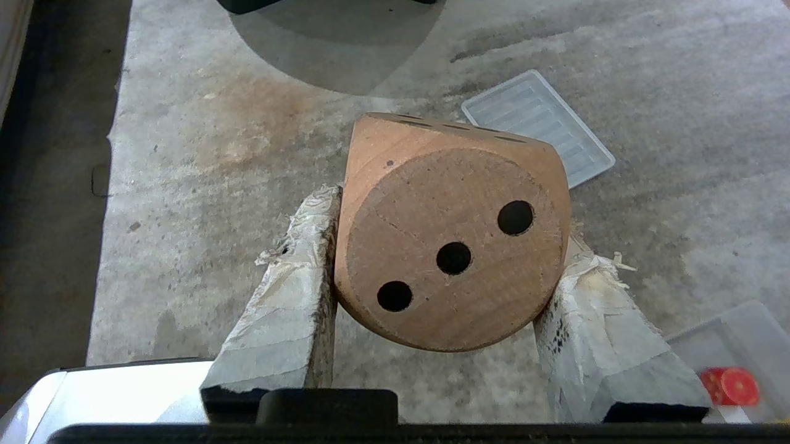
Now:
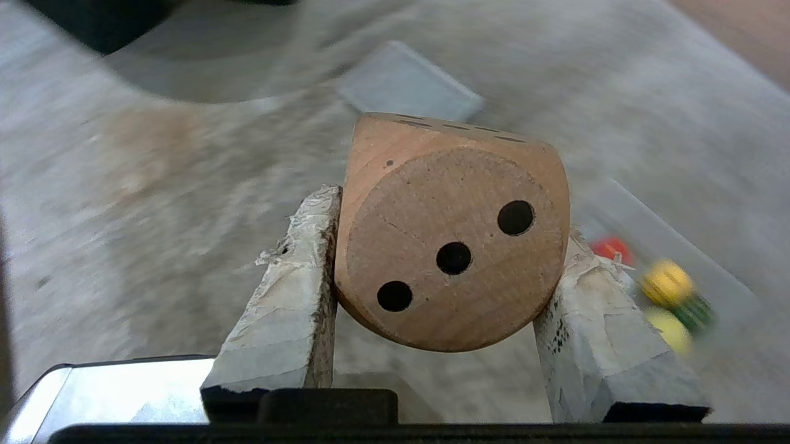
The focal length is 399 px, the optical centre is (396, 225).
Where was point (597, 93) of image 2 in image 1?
[755, 190]
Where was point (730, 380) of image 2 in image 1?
out of view
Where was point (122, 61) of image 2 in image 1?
[252, 24]
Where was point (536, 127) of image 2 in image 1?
[671, 211]
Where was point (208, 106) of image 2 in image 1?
[325, 92]
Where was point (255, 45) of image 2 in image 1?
[385, 38]
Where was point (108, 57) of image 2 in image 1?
[240, 16]
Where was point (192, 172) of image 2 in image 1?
[294, 157]
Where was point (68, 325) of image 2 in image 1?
[148, 276]
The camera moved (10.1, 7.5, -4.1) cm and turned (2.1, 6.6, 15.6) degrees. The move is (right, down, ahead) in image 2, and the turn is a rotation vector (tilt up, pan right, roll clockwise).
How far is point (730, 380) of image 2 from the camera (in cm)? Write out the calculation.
Same point in image 1: out of view, so can't triangulate
Depth ~ 57.4 cm
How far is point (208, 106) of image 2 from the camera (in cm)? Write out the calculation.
Same point in image 1: (325, 92)
Lens distortion: small
With the camera's turn undone = (325, 92) rotated by (-2.1, -6.6, -15.6) degrees = (246, 135)
Disparity in x = 246 - 208 = 38 px
Pixels from centre = 246 - 396 = -150 px
Depth = (focal length * move right - pixels from centre * move ahead) / disparity = (399 * 10.1 - (-150) * (-4.1)) / 38 = (4029.9 - 615) / 38 = 3414.9 / 38 = 89.9 cm
